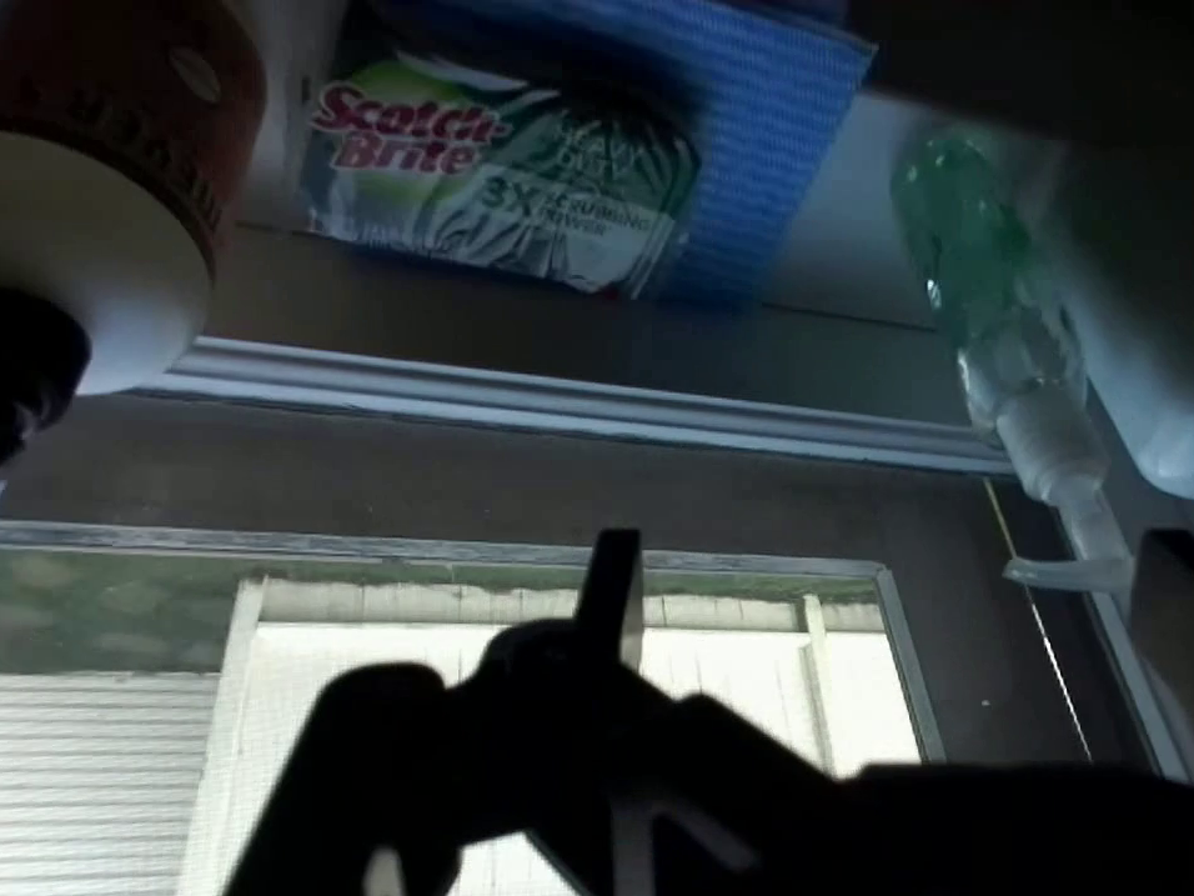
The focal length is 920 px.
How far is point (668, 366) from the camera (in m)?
0.36
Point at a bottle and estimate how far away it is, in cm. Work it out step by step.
Pixel: (997, 310)
Edge pixels: (962, 381), (1075, 346)
Size in the image = sqrt((1075 - 962)^2 + (381 - 346)^2) = 118 px
Physical size: about 3.7 cm
Distance = focal length * physical size / size in the image = 920 * 3.7 / 118 = 28.8 cm
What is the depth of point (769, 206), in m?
0.36
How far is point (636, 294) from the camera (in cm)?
35.1
